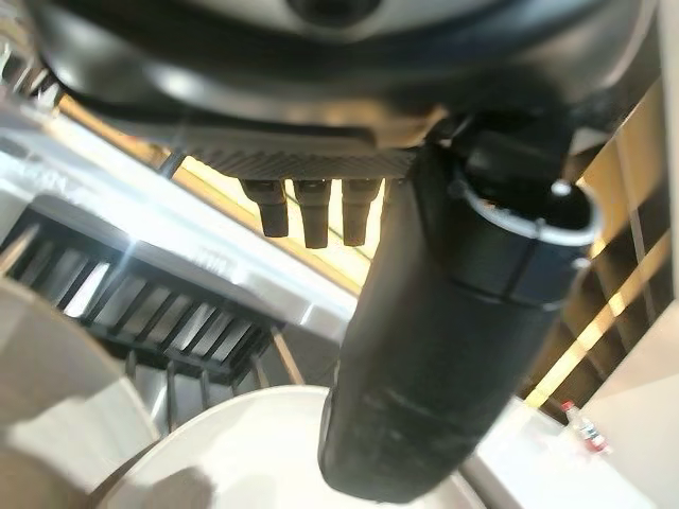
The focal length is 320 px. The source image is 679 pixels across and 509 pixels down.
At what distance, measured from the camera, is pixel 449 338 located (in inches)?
2.37

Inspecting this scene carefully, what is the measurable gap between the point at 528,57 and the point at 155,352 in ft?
1.075

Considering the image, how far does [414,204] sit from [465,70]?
21 millimetres

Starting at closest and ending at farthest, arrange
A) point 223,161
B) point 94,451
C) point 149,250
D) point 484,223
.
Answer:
point 484,223 < point 223,161 < point 94,451 < point 149,250

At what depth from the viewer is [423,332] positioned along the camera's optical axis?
6.2 centimetres

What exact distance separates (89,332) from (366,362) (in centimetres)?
27.1

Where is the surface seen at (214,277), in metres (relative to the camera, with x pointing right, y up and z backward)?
(-0.135, -0.009, -0.319)

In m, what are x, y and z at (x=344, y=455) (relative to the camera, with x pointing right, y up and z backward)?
(-0.002, -0.052, -0.090)

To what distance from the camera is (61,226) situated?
23.9cm

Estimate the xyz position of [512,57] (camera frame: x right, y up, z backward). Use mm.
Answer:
(22, 28, -43)

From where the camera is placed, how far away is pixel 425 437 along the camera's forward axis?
0.076m

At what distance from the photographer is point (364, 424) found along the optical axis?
0.080 meters

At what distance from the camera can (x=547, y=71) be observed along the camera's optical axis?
4.4 cm

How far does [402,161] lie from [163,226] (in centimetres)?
29.5

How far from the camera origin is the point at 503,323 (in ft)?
0.185

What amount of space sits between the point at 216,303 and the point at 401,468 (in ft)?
0.892

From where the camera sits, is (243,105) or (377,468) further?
(377,468)

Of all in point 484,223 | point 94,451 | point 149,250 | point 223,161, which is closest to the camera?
point 484,223

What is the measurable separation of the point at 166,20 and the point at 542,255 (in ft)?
0.204

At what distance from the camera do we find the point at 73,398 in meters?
0.212

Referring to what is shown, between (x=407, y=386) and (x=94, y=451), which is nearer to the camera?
(x=407, y=386)

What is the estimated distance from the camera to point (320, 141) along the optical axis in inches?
2.34

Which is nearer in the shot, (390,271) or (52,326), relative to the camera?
(390,271)
